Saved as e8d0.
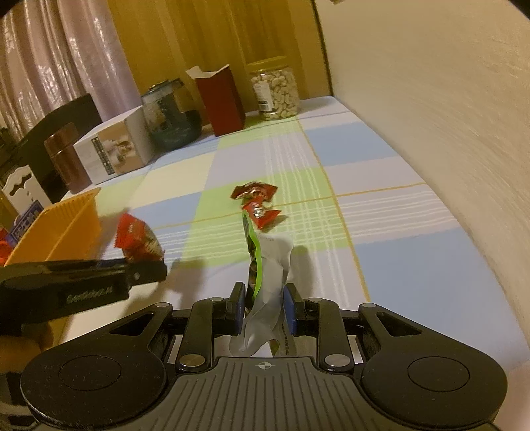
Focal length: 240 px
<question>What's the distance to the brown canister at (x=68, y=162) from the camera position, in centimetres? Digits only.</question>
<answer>51.1</answer>
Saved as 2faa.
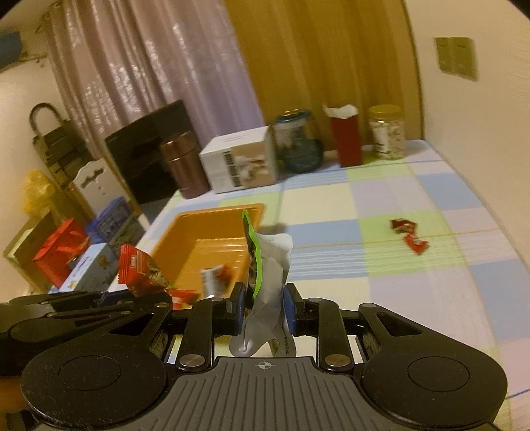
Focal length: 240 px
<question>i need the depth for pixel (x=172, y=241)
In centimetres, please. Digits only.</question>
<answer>49.8</answer>
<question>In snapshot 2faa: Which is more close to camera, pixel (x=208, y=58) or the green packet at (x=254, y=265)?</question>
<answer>green packet at (x=254, y=265)</answer>
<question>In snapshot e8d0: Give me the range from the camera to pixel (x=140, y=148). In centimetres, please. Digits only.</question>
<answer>51.6</answer>
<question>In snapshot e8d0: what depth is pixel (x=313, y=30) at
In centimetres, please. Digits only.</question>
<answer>45.5</answer>
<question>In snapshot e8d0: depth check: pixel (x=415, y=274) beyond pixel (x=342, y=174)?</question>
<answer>no</answer>
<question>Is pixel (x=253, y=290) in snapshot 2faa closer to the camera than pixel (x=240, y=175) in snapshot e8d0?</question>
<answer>yes</answer>
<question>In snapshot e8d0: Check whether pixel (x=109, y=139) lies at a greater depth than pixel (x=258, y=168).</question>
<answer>yes</answer>
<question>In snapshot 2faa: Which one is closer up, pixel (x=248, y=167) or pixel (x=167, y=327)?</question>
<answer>pixel (x=167, y=327)</answer>
